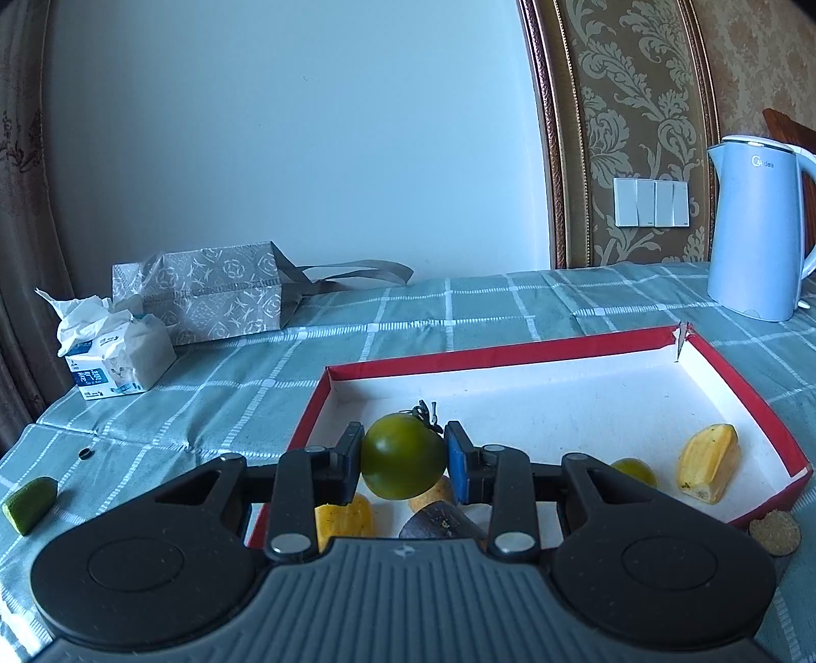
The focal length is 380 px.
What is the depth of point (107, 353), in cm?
35.6
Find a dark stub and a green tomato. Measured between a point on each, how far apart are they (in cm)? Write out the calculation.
Dark stub: at (439, 524), depth ≈ 15.8 cm
Green tomato: at (402, 456), depth ≈ 12.7 cm
Difference in the image plane ≈ 4.6 cm
Depth difference = 15.8 - 12.7 = 3.1 cm
Straight-line distance = √(difference in the image plane² + depth difference²) = √(4.6² + 3.1²) = 5.5 cm
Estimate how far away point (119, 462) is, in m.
0.266
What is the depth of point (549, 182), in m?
0.572
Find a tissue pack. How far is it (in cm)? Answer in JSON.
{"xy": [117, 353], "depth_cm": 35.6}
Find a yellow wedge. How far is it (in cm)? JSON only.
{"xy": [708, 460], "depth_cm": 15.8}
